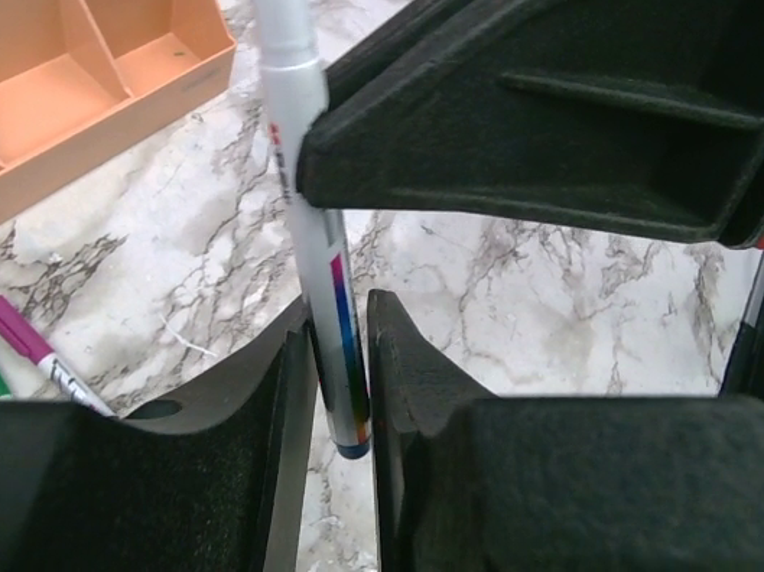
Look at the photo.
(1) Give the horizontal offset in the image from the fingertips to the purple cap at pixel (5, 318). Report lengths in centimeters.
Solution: Something like 17.4 cm to the left.
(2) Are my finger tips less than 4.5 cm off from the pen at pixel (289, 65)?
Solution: nope
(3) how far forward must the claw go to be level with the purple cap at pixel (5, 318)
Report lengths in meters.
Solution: 0.066 m.
